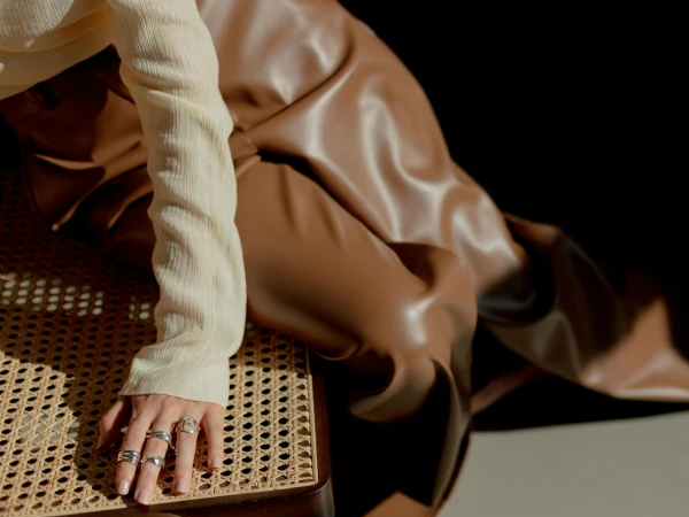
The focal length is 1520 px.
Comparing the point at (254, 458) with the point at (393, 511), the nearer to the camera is the point at (254, 458).
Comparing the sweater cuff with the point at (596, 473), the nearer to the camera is the sweater cuff.
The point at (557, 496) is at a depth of 1.76 m.
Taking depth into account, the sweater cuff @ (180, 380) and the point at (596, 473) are 0.59 m apart.
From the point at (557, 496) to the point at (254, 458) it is 0.49 m.
